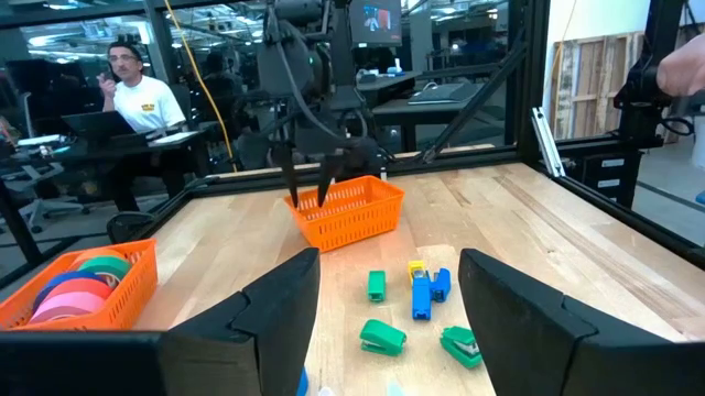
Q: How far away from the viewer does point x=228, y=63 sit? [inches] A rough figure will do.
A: around 118 inches
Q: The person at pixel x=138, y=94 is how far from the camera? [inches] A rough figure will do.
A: around 82 inches
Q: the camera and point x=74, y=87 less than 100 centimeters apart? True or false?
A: false
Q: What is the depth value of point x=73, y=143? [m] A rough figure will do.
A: around 2.17 meters
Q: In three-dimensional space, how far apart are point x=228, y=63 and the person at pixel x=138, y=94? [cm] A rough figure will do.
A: around 108 centimeters
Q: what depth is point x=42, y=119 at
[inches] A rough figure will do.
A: around 121 inches
